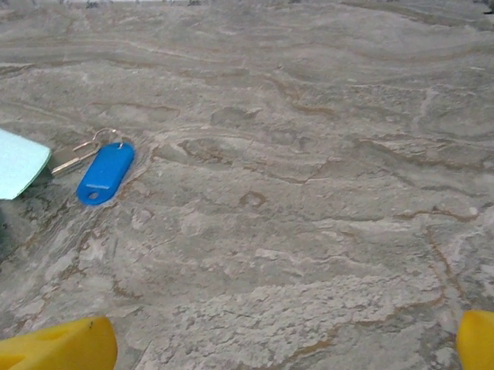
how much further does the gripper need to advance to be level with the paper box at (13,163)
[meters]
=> 0.112
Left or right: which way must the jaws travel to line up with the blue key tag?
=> left
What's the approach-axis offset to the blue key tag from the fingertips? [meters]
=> 0.128
